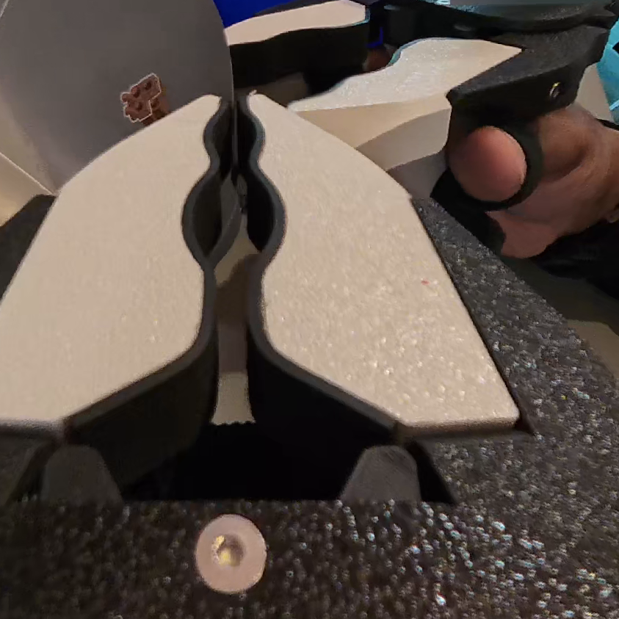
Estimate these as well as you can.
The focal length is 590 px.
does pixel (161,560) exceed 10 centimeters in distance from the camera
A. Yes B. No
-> B
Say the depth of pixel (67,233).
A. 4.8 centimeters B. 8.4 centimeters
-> B
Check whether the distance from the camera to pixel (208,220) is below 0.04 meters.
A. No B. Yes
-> A
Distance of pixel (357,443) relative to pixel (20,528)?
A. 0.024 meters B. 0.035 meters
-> B
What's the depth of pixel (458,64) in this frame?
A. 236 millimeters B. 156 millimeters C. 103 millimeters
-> B
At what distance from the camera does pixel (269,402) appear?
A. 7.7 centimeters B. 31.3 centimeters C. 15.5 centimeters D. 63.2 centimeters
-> A
